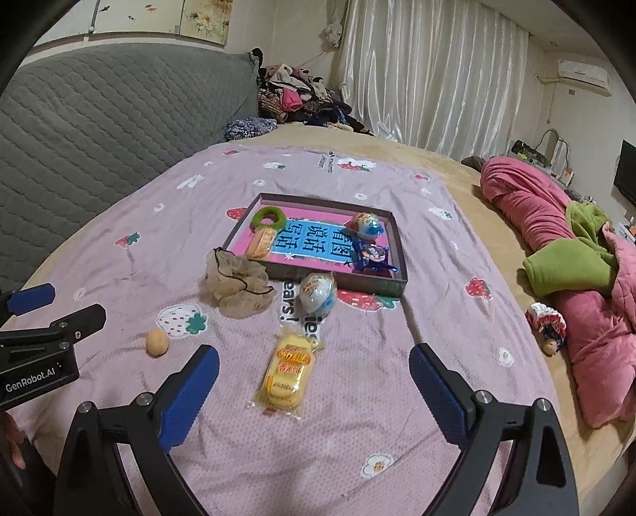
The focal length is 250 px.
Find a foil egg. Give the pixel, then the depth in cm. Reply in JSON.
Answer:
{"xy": [367, 225], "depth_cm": 44.5}

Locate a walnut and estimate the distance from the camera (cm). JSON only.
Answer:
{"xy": [157, 342], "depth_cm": 24.5}

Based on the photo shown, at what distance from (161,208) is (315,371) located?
1.714 feet

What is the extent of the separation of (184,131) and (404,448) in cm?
120.5

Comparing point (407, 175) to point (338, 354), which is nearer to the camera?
point (338, 354)

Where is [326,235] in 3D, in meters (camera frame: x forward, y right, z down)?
(0.477, 0.021, -0.082)

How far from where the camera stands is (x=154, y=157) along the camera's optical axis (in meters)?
0.677

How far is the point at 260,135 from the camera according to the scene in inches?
46.58

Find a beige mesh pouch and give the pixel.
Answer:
(236,285)

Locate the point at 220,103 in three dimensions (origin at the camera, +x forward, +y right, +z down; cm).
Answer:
(99.3, -51.2, -93.4)

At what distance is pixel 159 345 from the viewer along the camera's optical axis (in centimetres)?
24.6

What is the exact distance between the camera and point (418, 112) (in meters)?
1.982

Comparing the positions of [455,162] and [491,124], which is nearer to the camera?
[455,162]

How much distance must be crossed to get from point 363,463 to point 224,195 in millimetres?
604

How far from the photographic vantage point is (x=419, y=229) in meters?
0.532

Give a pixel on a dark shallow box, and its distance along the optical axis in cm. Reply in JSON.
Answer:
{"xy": [373, 287], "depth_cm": 37.4}

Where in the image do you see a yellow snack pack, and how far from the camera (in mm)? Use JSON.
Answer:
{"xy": [287, 372], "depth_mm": 232}

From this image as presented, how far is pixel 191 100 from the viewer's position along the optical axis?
0.776 meters

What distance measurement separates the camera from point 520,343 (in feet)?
0.985

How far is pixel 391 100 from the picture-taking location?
1.922 m

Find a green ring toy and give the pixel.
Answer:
[270,218]

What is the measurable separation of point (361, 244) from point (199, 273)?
0.924 ft

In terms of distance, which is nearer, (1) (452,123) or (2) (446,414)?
(2) (446,414)
